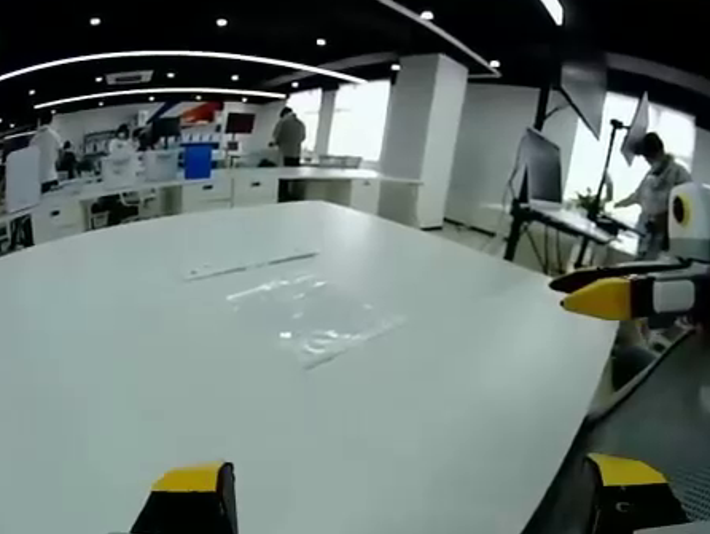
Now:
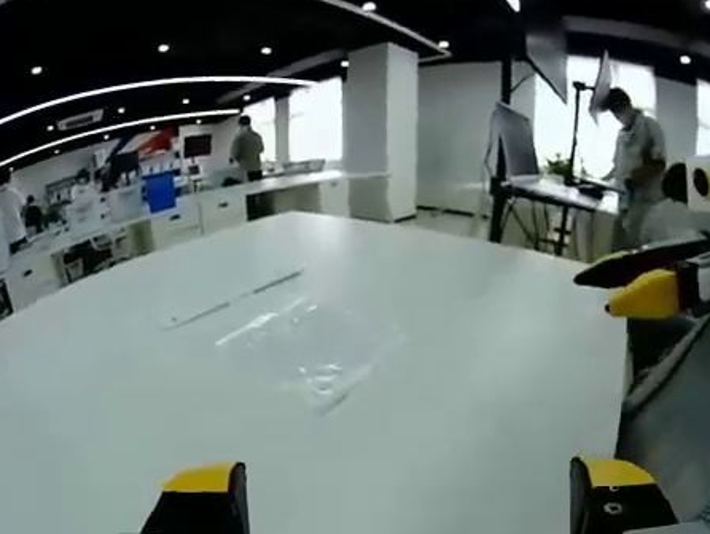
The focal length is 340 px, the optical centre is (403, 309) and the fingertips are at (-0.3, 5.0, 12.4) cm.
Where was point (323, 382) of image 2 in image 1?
[318, 344]
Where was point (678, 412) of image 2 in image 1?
[638, 426]
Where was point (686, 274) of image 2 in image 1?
[642, 285]
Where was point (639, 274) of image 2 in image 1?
[595, 280]
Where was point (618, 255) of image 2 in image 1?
[594, 269]
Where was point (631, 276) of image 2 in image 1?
[589, 282]
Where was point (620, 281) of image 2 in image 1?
[580, 286]
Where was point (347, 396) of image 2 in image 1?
[338, 356]
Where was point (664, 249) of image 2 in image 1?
[636, 267]
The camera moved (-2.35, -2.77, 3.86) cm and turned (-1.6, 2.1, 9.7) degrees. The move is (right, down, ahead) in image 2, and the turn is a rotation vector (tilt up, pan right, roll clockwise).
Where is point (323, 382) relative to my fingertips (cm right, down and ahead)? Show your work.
Match in image 1: (318, 344)
Lens distortion: small
Without the rotation = (318, 344) rotated by (1.6, -2.1, -9.7) degrees = (311, 350)
Parallax in y = 350 - 382 = -32 px
Pixels from centre = 350 - 309 = 41 px
Depth = (focal length * move down - pixels from centre * move ahead) / parallax = (340 * (-2.77) - 41 * 3.86) / (-32) = (-941.8 - 158.26) / (-32) = -1100.06 / (-32) = 34.4 cm
Right of the camera ~ -8.4 cm
Down from the camera ~ 7.7 cm
Offset = (right, down, depth) - fingertips = (-8.4, 7.7, 34.4) - (-0.3, 5.0, 12.4) = (-8.1, 2.7, 22.0) cm
Between the fingers? no
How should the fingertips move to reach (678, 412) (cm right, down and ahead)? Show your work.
Match in image 1: (638, 426)
Lens distortion: too large to triangulate
Depth by eye ~ 21.2 cm
Right of the camera ~ 24.0 cm
Down from the camera ~ 8.9 cm
Offset = (right, down, depth) - fingertips = (24.0, 8.9, 21.2) - (-0.3, 5.0, 12.4) = (24.3, 3.9, 8.8) cm
Between the fingers? no
